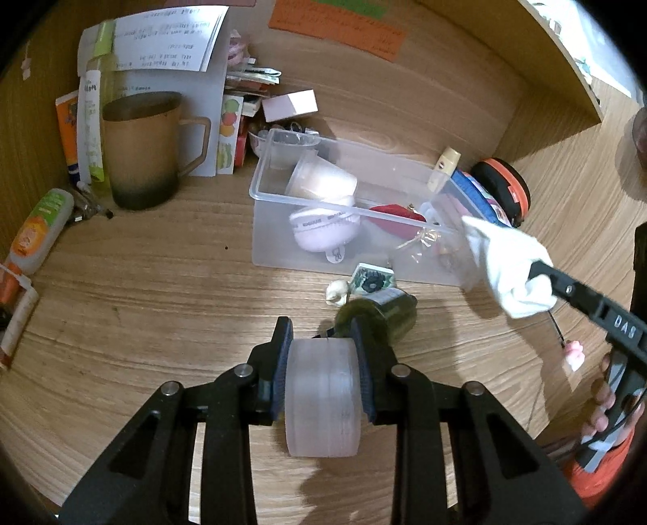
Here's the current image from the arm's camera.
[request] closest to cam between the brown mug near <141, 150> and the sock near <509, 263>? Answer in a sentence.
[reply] Between the brown mug near <141, 150> and the sock near <509, 263>, the one that comes first in depth is the sock.
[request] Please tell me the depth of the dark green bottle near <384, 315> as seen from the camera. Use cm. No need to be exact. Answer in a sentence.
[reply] The camera sees the dark green bottle near <384, 315> at a depth of 14 cm.
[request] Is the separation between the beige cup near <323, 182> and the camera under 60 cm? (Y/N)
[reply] Y.
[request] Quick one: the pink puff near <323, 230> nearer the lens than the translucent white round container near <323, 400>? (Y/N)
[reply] N.
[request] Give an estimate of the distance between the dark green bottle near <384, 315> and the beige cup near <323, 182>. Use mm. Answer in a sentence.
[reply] Going straight from the dark green bottle near <384, 315> to the beige cup near <323, 182> covers 150 mm.
